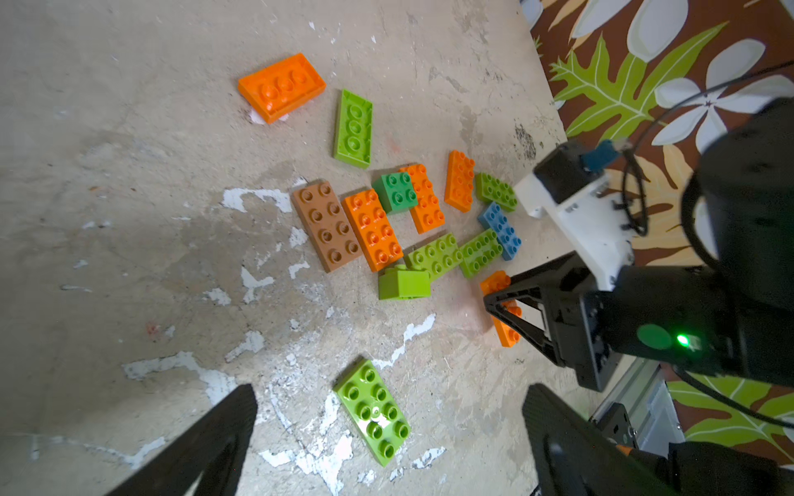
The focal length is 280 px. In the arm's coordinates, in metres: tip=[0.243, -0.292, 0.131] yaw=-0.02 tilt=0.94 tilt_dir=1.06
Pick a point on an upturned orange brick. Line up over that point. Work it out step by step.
Upturned orange brick: at (281, 85)
Where the gripper would land: (300, 372)
Gap right in the picture ≈ -0.039 m
Gap up in the picture ≈ 0.199 m
Picture right, in the arm's axes = (cos(yaw), sin(yaw)) = (cos(-0.02), sin(-0.02)) = (1.000, -0.020)
Picture up, in the arm's axes = (-sin(yaw), cos(yaw)) = (0.020, 1.000)
Move = gap right × picture right + gap up × picture up = -0.039 × (1.000, -0.020) + 0.199 × (0.020, 1.000) = (-0.035, 0.200) m
New position = tip + move = (0.243, -0.292) + (-0.035, 0.200) = (0.208, -0.092) m
Length of the move = √((-0.035)² + 0.200²) = 0.203 m
Lined up before the move (within 0.02 m)? 0.203 ≥ 0.02, so no
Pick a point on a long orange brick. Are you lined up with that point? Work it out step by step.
Long orange brick: at (374, 229)
Where the gripper would land: (300, 372)
Gap right in the picture ≈ 0.049 m
Gap up in the picture ≈ 0.105 m
Picture right, in the arm's axes = (cos(yaw), sin(yaw)) = (cos(-0.02), sin(-0.02)) = (1.000, -0.020)
Picture up, in the arm's axes = (-sin(yaw), cos(yaw)) = (0.020, 1.000)
Move = gap right × picture right + gap up × picture up = 0.049 × (1.000, -0.020) + 0.105 × (0.020, 1.000) = (0.051, 0.104) m
New position = tip + move = (0.243, -0.292) + (0.051, 0.104) = (0.294, -0.188) m
Length of the move = √(0.051² + 0.104²) = 0.116 m
Lined up (within 0.02 m)? 0.116 ≥ 0.02, so no
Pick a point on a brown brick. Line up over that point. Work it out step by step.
Brown brick: at (329, 225)
Where the gripper would land: (300, 372)
Gap right in the picture ≈ 0.010 m
Gap up in the picture ≈ 0.100 m
Picture right, in the arm's axes = (cos(yaw), sin(yaw)) = (cos(-0.02), sin(-0.02)) = (1.000, -0.020)
Picture up, in the arm's axes = (-sin(yaw), cos(yaw)) = (0.020, 1.000)
Move = gap right × picture right + gap up × picture up = 0.010 × (1.000, -0.020) + 0.100 × (0.020, 1.000) = (0.012, 0.100) m
New position = tip + move = (0.243, -0.292) + (0.012, 0.100) = (0.255, -0.192) m
Length of the move = √(0.012² + 0.100²) = 0.101 m
Lined up before the move (within 0.02 m)? 0.101 ≥ 0.02, so no
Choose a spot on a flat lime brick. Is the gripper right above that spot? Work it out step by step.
Flat lime brick: at (481, 253)
Where the gripper would land: (300, 372)
Gap right in the picture ≈ 0.184 m
Gap up in the picture ≈ 0.106 m
Picture right, in the arm's axes = (cos(yaw), sin(yaw)) = (cos(-0.02), sin(-0.02)) = (1.000, -0.020)
Picture up, in the arm's axes = (-sin(yaw), cos(yaw)) = (0.020, 1.000)
Move = gap right × picture right + gap up × picture up = 0.184 × (1.000, -0.020) + 0.106 × (0.020, 1.000) = (0.186, 0.102) m
New position = tip + move = (0.243, -0.292) + (0.186, 0.102) = (0.429, -0.190) m
Length of the move = √(0.186² + 0.102²) = 0.212 m
Lined up (within 0.02 m)? 0.212 ≥ 0.02, so no
